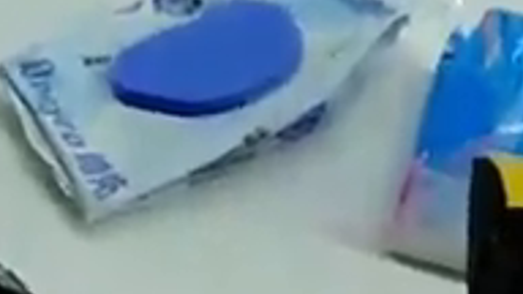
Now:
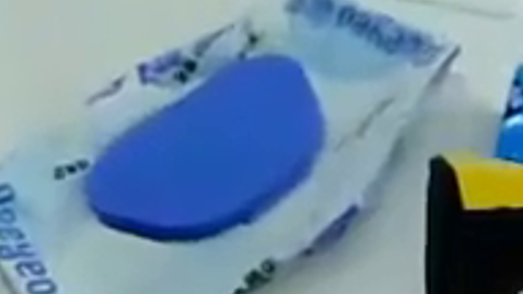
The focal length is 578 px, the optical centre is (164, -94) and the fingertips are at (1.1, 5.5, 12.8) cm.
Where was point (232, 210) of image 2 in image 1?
[231, 95]
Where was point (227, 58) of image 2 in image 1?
out of view
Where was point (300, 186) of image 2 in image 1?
[284, 87]
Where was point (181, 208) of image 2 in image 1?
[189, 90]
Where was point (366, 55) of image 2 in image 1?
[337, 10]
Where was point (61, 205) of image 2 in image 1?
[89, 84]
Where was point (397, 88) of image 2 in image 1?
[360, 33]
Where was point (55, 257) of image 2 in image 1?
[84, 119]
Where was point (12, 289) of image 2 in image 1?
[48, 139]
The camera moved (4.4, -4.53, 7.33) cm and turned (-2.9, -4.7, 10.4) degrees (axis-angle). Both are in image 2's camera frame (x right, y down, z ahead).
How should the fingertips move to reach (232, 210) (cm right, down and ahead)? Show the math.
Match in image 1: (231, 95)
Lens distortion: too large to triangulate
Depth by eye ≈ 19.4 cm
Right of the camera ≈ 2.5 cm
Down from the camera ≈ 11.4 cm
From the fingertips = (right, down, depth) - fingertips = (2.5, 11.4, 19.4) - (1.1, 5.5, 12.8) = (1.4, 5.9, 6.6) cm
Is that point where the fingertips would close? no
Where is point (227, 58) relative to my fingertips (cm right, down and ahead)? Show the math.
Match in image 1: out of view, so can't triangulate
Depth by eye ≈ 27.8 cm
Right of the camera ≈ 3.1 cm
Down from the camera ≈ 7.5 cm
From the fingertips = (right, down, depth) - fingertips = (3.1, 7.5, 27.8) - (1.1, 5.5, 12.8) = (2.0, 2.0, 15.0) cm
Is that point where the fingertips would close? no
